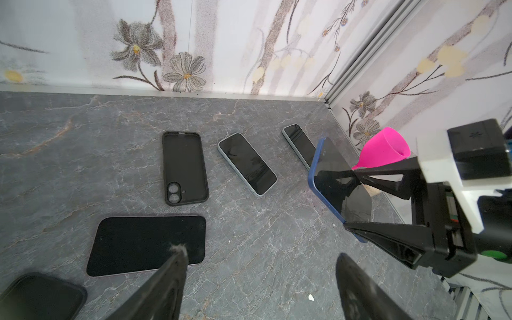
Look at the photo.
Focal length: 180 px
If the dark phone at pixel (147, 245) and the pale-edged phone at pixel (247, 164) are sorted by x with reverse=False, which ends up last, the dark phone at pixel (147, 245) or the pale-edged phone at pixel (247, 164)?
The pale-edged phone.
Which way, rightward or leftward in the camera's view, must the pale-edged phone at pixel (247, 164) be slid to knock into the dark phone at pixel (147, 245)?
Leftward.
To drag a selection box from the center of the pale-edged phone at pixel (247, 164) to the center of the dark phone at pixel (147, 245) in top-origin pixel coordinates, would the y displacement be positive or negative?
Positive.
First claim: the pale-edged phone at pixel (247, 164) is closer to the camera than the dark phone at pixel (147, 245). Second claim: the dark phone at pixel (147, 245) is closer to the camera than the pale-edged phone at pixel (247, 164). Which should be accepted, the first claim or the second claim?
The second claim.
